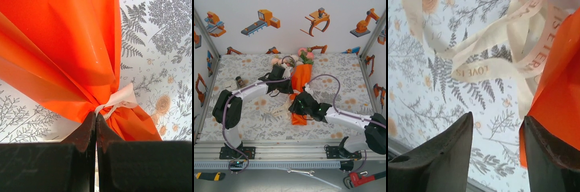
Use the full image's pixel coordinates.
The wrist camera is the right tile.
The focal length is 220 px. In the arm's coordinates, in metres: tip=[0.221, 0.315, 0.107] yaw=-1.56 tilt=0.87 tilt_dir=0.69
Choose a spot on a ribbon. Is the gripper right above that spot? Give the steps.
Ribbon: pixel (487, 64)
Where the gripper would land: (527, 105)
Offset right in the picture ≈ -0.085 m
Offset up in the picture ≈ 0.023 m
Picture right, in the arm's axes = (cos(yaw), sin(yaw)) = (cos(-1.56), sin(-1.56)) = (0.011, -1.000)
Picture up, in the arm's axes = (-sin(yaw), cos(yaw)) = (1.000, 0.011)
Move = offset right × picture right + offset up × picture up = -0.085 × (0.011, -1.000) + 0.023 × (1.000, 0.011) = (0.022, 0.085) m
New position = tip + move = (0.221, 0.315) + (0.022, 0.085) = (0.243, 0.400) m
Length of the move = √(0.022² + 0.085²) = 0.088 m
Lined up (within 0.02 m)? 0.088 ≥ 0.02, so no
